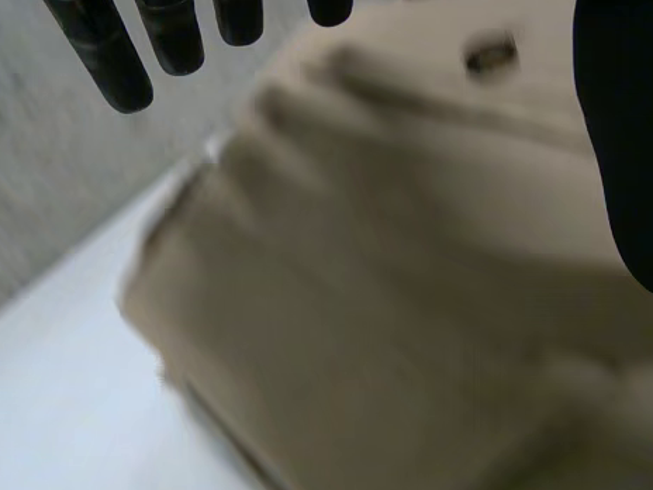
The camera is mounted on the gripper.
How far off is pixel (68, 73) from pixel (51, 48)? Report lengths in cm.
2.8 cm.

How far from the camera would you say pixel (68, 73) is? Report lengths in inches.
23.1 in.

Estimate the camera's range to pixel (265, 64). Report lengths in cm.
73.3 cm.

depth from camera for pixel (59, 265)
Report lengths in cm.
58.7 cm.

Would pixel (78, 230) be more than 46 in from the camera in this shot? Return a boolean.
False

